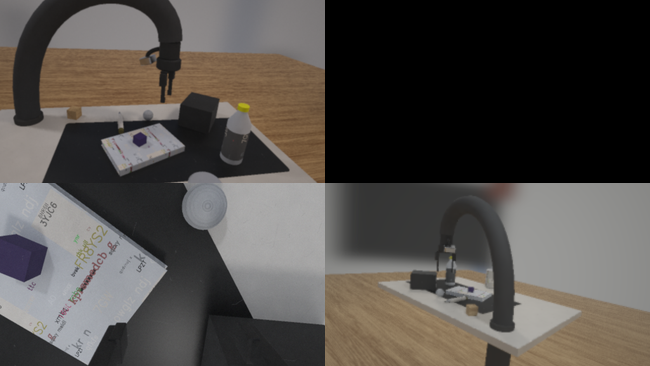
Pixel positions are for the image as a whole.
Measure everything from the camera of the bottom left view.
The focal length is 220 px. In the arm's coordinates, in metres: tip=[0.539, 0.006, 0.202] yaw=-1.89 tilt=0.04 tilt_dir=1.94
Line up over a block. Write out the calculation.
Block: pixel (19, 257)
Going straight down, the gripper lands at: (177, 277)
Gap right in the picture ~ -0.135 m
Gap up in the picture ~ 0.029 m
Picture right, in the arm's axes = (cos(yaw), sin(yaw)) = (cos(-1.89), sin(-1.89)) = (-0.314, -0.949)
Picture up, in the arm's axes = (-sin(yaw), cos(yaw)) = (0.949, -0.314)
Move = gap right * picture right + gap up * picture up = -0.135 * (-0.314, -0.949) + 0.029 * (0.949, -0.314) = (0.070, 0.119) m
New position = tip + move = (0.539, 0.006) + (0.070, 0.119) = (0.609, 0.125) m
Length of the move = sqrt(0.070**2 + 0.119**2) = 0.138 m
Lined up already (within 0.02 m)? 0.138 >= 0.02, so no
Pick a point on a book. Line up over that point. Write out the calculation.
Book: pixel (74, 266)
Going straight down, the gripper lands at: (177, 277)
Gap right in the picture ~ -0.102 m
Gap up in the picture ~ 0.015 m
Picture right, in the arm's axes = (cos(yaw), sin(yaw)) = (cos(-1.89), sin(-1.89)) = (-0.314, -0.949)
Picture up, in the arm's axes = (-sin(yaw), cos(yaw)) = (0.949, -0.314)
Move = gap right * picture right + gap up * picture up = -0.102 * (-0.314, -0.949) + 0.015 * (0.949, -0.314) = (0.046, 0.092) m
New position = tip + move = (0.539, 0.006) + (0.046, 0.092) = (0.585, 0.098) m
Length of the move = sqrt(0.046**2 + 0.092**2) = 0.103 m
Lined up already (within 0.02 m)? 0.103 >= 0.02, so no
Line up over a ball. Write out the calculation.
Ball: pixel (204, 206)
Going straight down, the gripper lands at: (177, 277)
Gap right in the picture ~ 0.019 m
Gap up in the picture ~ 0.072 m
Picture right, in the arm's axes = (cos(yaw), sin(yaw)) = (cos(-1.89), sin(-1.89)) = (-0.314, -0.949)
Picture up, in the arm's axes = (-sin(yaw), cos(yaw)) = (0.949, -0.314)
Move = gap right * picture right + gap up * picture up = 0.019 * (-0.314, -0.949) + 0.072 * (0.949, -0.314) = (0.062, -0.041) m
New position = tip + move = (0.539, 0.006) + (0.062, -0.041) = (0.601, -0.035) m
Length of the move = sqrt(0.062**2 + (-0.041)**2) = 0.074 m
Lined up already (within 0.02 m)? 0.074 >= 0.02, so no
